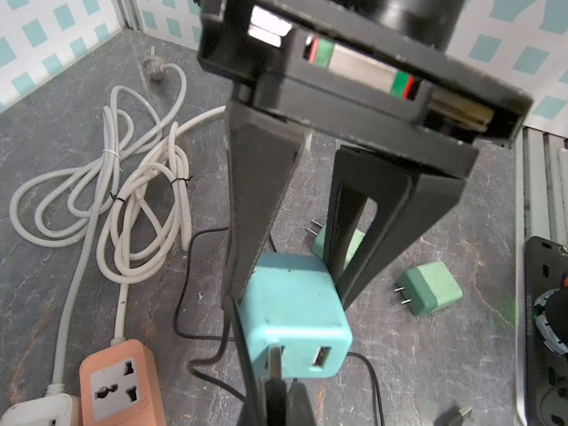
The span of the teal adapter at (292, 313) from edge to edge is 4.0 cm.
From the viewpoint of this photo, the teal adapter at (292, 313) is 11.4 cm away.
